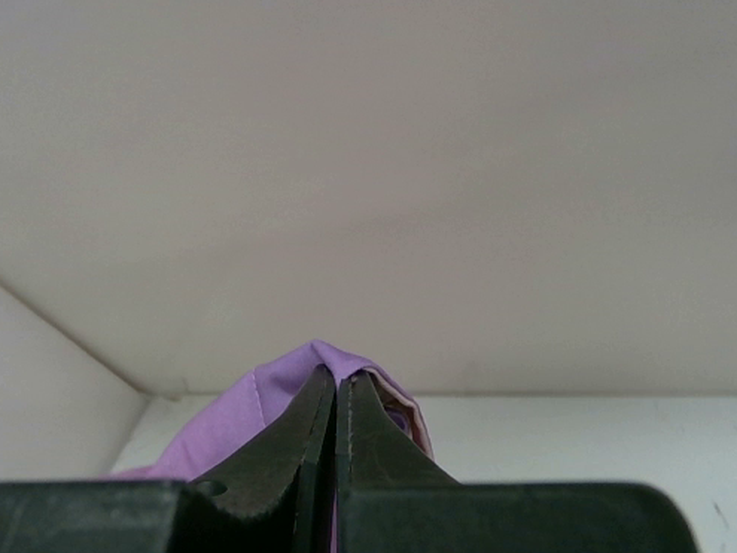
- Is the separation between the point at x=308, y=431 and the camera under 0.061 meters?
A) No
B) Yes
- A)
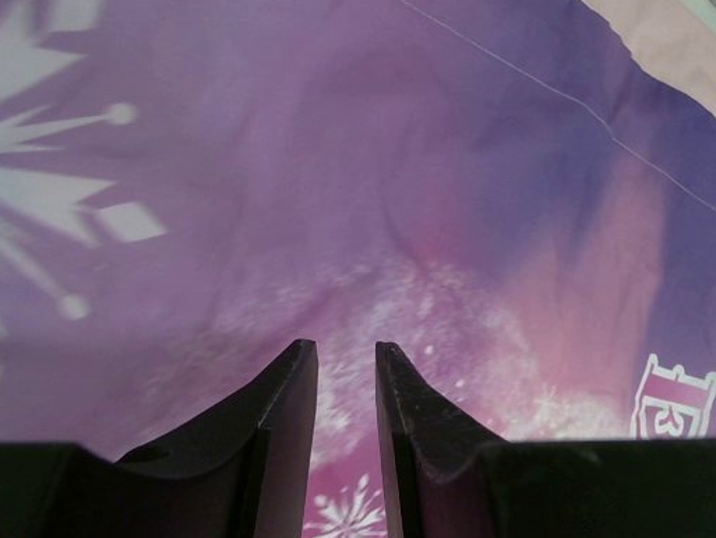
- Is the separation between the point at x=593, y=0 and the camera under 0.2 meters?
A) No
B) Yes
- A)
